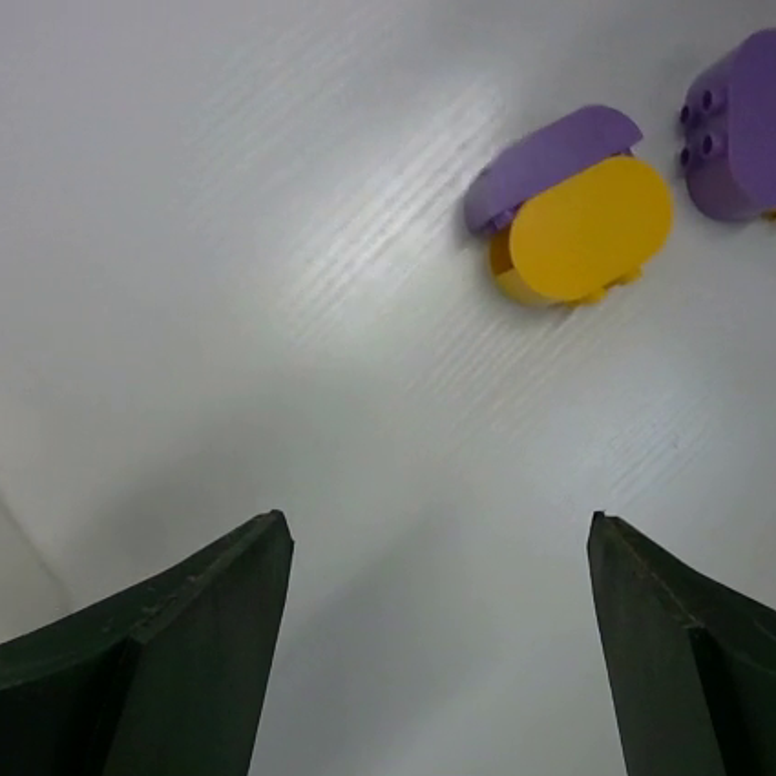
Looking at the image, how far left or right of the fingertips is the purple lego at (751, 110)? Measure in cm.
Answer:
It comes to 11.0 centimetres to the right.
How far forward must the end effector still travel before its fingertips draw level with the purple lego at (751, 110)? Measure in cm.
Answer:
Close to 17.2 centimetres.
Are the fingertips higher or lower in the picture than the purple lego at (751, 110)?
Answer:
The fingertips are lower in the picture.
